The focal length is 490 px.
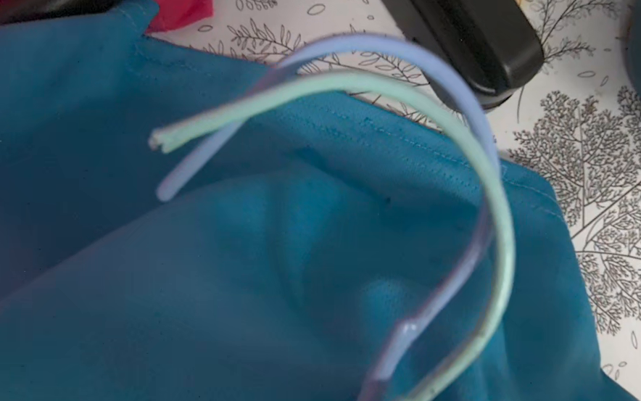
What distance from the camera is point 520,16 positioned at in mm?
173

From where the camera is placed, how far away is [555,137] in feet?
0.707

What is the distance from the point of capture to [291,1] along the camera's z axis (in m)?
0.208

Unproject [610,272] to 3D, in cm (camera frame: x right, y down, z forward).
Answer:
(13.4, 3.1, 21.6)

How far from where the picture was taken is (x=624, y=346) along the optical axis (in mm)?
216

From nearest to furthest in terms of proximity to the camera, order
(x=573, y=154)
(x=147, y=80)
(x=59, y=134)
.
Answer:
(x=59, y=134)
(x=147, y=80)
(x=573, y=154)

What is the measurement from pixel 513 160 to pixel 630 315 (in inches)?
3.40

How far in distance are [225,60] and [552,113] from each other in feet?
0.482

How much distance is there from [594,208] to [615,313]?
4.6 centimetres

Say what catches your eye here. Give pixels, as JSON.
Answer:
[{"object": "blue t-shirt", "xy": [113, 302]}, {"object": "twin hanger necks", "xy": [396, 352]}]

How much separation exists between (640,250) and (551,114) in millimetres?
73

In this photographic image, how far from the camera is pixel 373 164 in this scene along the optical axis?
0.634ft

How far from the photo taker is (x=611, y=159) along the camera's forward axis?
21.7 cm

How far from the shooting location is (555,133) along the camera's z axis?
21.6 cm

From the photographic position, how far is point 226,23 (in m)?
0.206

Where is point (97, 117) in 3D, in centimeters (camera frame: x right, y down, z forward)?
(-7.4, -2.7, 17.0)

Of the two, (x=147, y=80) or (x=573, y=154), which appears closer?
(x=147, y=80)
